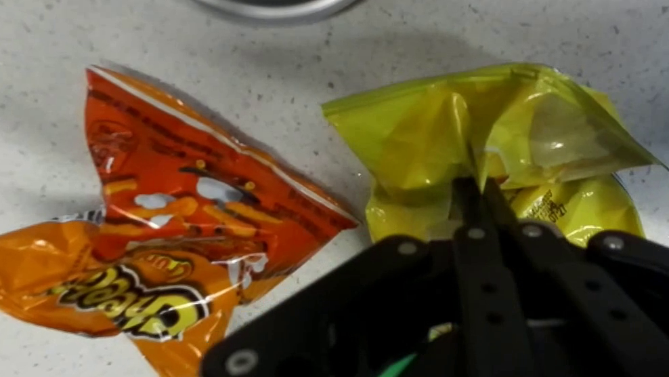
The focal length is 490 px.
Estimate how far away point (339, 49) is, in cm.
19.2
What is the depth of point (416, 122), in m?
0.168
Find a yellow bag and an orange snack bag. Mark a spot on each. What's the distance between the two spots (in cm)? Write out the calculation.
Yellow bag: pixel (500, 122), depth ≈ 16.0 cm
Orange snack bag: pixel (142, 268), depth ≈ 19.0 cm
Offset across the image ≈ 14.1 cm
Depth offset = 19.0 - 16.0 = 3.0 cm
Distance = √(offset across the image² + depth offset²) = √(14.1² + 3.0²) = 14.4 cm
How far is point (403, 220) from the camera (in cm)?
17.6
